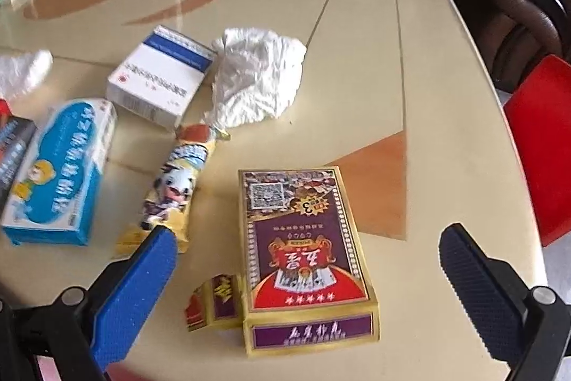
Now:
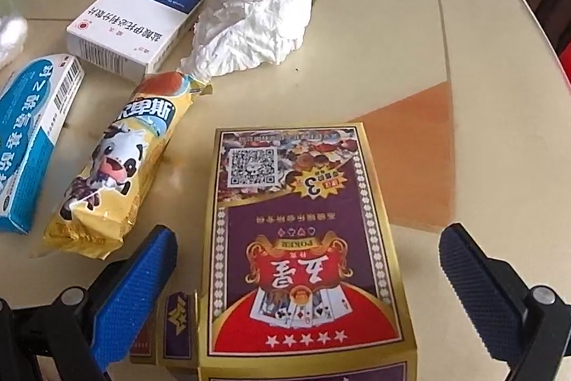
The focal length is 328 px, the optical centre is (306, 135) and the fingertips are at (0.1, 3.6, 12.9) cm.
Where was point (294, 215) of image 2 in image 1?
[297, 225]
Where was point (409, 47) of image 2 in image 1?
[375, 103]
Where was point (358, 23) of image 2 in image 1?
[335, 82]
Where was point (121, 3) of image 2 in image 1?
[151, 61]
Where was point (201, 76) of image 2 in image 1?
[221, 127]
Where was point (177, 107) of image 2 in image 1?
[209, 151]
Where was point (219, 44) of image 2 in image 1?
[235, 103]
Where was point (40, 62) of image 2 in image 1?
[79, 104]
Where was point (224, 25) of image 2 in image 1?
[238, 88]
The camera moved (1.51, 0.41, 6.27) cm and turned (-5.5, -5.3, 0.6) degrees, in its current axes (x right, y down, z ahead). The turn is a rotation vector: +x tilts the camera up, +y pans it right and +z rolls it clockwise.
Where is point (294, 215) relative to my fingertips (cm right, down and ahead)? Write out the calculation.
Match in image 1: (297, 225)
Lens distortion: small
With the camera's turn undone = (297, 225) rotated by (5.5, 5.3, -0.6) degrees = (328, 192)
Shift in x = 328 - 294 = 34 px
Pixels from centre = 328 - 306 = 22 px
Depth = (focal length * move right - pixels from centre * move ahead) / shift = (328 * 1.51 - 22 * 6.27) / 34 = (495.28 - 137.94) / 34 = 357.34 / 34 = 10.5 cm
Right of the camera = (x - centre x) * depth / focal length = (294 - 306) * 10.5 / 328 = -0.4 cm
Down from the camera = (y - centre y) * depth / focal length = (215 - 135) * 10.5 / 328 = 2.6 cm
From the fingertips = (right, down, depth) - fingertips = (-0.4, 2.6, 10.5) - (0.1, 3.6, 12.9) = (-0.5, -1.0, -2.4) cm
Would the fingertips close on that exact spot? maybe
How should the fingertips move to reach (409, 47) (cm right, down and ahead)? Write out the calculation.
Match in image 1: (375, 103)
Lens distortion: too large to triangulate
Depth ~ 20.4 cm
Right of the camera ~ 6.8 cm
Down from the camera ~ -5.9 cm
From the fingertips = (right, down, depth) - fingertips = (6.8, -5.9, 20.4) - (0.1, 3.6, 12.9) = (6.7, -9.5, 7.5) cm
Would the fingertips close on that exact spot? no
